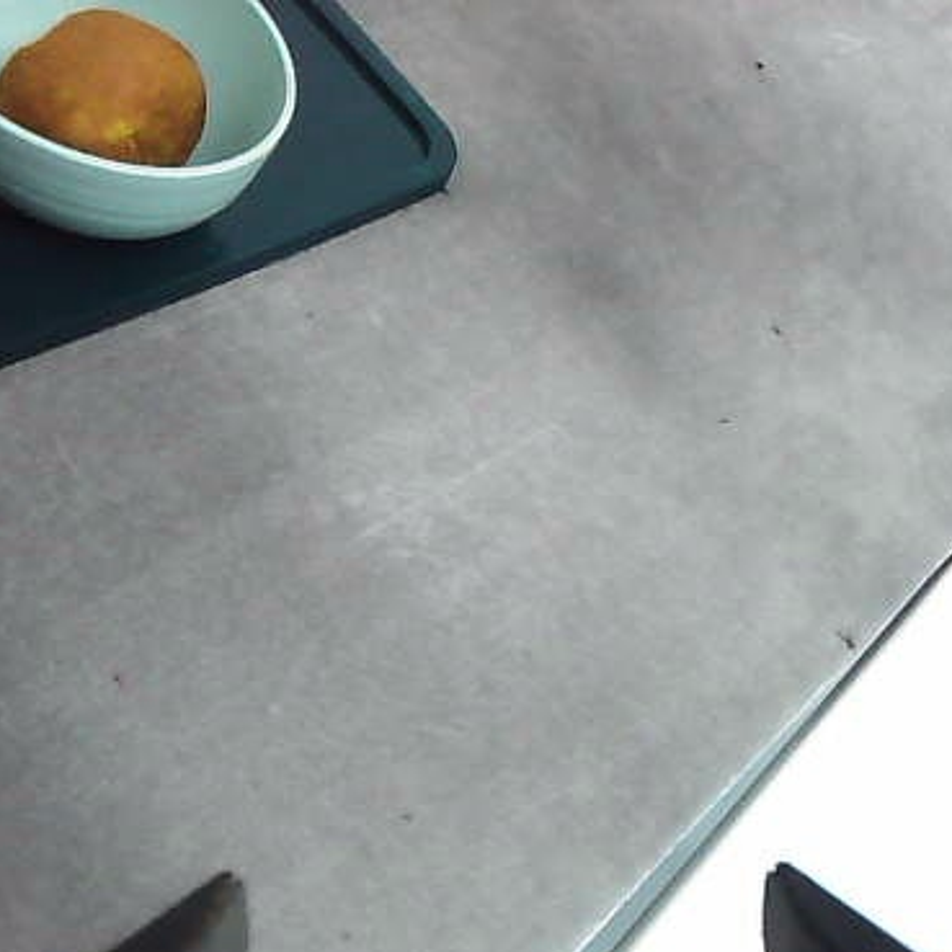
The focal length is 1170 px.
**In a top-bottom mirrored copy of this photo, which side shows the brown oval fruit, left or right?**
left

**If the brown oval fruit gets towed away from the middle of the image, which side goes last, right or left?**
right

